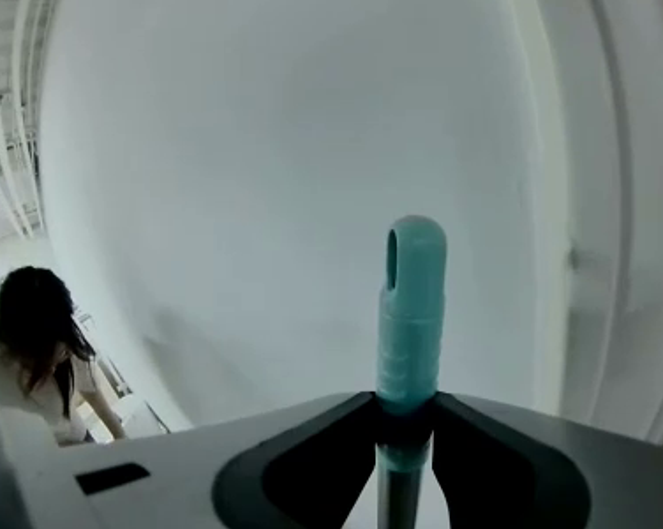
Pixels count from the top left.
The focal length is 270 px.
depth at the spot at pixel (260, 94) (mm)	165
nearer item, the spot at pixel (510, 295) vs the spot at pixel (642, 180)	spot at pixel (642, 180)
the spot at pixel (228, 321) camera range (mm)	301
